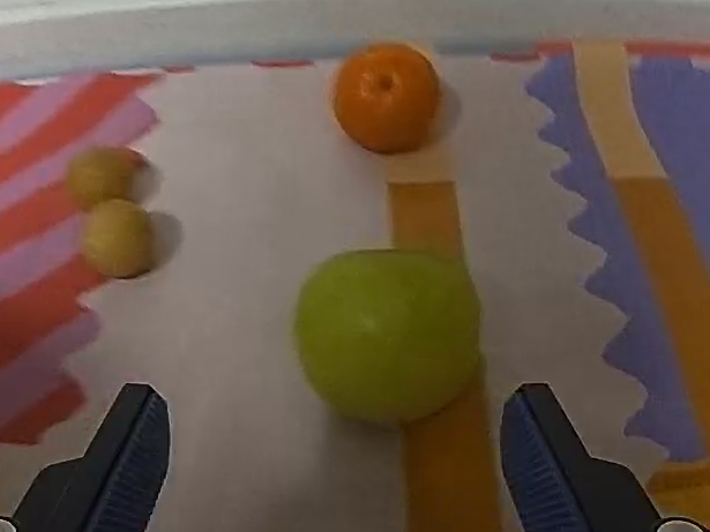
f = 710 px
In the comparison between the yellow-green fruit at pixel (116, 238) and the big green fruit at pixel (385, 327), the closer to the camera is the big green fruit.
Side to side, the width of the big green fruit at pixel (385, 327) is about 4.8 centimeters.
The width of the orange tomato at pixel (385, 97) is 4.0 centimeters.
